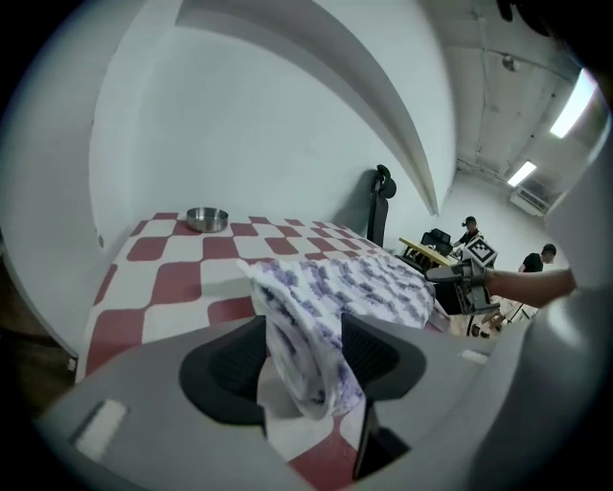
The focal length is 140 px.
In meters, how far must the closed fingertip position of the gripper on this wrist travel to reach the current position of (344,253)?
0.316

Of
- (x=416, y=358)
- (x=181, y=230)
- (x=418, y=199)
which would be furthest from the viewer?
(x=418, y=199)

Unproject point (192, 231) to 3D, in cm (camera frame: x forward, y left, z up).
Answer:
(26.5, 24.9, 2.7)

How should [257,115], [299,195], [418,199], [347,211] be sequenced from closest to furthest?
[257,115], [299,195], [347,211], [418,199]

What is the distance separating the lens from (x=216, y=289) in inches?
6.68

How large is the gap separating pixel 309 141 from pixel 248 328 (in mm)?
608

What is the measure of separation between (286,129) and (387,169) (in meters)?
0.556

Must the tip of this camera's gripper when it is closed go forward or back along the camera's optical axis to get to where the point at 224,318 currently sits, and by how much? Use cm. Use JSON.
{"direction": "forward", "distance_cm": 2.8}

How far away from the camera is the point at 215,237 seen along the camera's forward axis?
27.8 cm

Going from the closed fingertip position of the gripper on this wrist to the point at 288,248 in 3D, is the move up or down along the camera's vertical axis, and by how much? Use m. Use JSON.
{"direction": "up", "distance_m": 0.042}

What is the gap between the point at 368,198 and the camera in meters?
0.875

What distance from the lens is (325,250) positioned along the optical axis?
1.275 ft

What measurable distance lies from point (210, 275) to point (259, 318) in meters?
0.147

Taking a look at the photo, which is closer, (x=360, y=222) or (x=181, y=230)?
(x=181, y=230)

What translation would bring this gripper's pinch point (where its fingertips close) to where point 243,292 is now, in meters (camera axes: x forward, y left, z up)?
(0.073, 0.094, -0.012)

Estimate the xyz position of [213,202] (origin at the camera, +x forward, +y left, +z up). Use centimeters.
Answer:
(40.1, 29.6, 13.0)

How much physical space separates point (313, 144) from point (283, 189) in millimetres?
220

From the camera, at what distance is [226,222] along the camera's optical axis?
32.6 centimetres

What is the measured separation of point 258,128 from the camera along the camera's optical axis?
36.7cm

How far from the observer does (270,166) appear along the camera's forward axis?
456 mm

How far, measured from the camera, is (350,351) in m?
0.078

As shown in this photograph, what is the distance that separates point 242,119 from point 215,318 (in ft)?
1.646

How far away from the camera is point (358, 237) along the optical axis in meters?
0.639

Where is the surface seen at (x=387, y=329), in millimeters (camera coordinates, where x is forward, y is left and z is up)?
(62, -42, -44)

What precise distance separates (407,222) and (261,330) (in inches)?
80.75

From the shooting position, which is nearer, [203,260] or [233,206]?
[203,260]

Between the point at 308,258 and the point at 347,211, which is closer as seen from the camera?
the point at 308,258
